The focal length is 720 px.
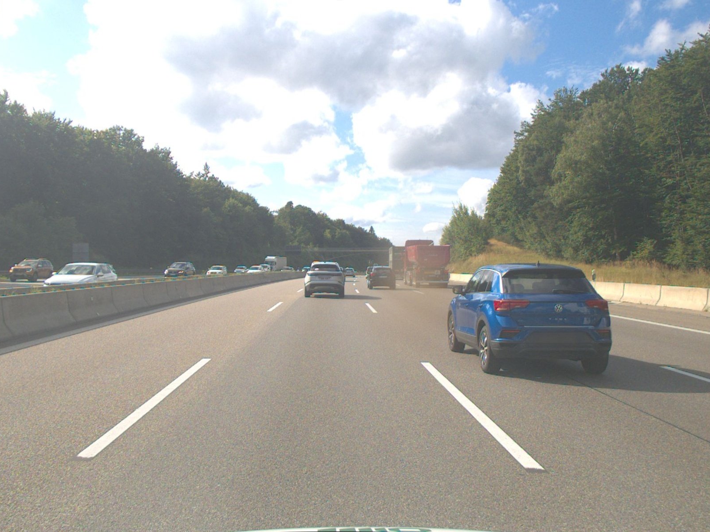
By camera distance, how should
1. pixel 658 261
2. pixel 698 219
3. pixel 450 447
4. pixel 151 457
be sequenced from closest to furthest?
pixel 151 457
pixel 450 447
pixel 698 219
pixel 658 261

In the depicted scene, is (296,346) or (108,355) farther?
(296,346)

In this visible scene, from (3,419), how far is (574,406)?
6194 millimetres

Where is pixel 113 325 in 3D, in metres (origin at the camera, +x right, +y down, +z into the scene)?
(-6.09, 1.42, 17.91)

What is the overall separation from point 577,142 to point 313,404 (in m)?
72.0

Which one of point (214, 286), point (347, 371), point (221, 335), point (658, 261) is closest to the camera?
point (347, 371)

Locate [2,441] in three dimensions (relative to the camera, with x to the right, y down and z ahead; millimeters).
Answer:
(-3018, 1436, 6071)

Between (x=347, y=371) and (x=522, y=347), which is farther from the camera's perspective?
(x=347, y=371)

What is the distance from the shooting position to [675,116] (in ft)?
218

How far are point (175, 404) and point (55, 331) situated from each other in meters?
9.21

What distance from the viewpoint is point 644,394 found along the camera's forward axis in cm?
876

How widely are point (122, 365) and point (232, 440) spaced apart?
5118 mm

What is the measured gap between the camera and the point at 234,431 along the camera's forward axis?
6.61m

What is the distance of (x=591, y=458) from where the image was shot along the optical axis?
5.87 m

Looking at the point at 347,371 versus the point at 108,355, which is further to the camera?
the point at 108,355

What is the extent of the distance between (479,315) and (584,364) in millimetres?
2435

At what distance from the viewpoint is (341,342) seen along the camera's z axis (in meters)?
14.4

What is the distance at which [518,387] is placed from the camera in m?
9.22

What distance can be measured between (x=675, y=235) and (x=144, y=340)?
59778mm

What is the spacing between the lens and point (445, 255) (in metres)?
51.6

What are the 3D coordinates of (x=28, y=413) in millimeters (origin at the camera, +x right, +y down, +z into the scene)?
(-3376, 1458, 7328)

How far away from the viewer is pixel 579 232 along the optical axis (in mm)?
78617

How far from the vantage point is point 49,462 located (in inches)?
218
